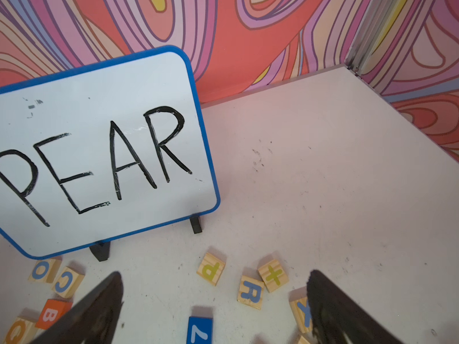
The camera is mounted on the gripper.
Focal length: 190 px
required lateral move for the whiteboard seen at (84, 124) ... left
the whiteboard seen at (84, 124) ahead of fingertips along the approach axis ... 15.2 centimeters
Image vertical correction to aim the fingers at the whiteboard seen at (84, 124) ... up
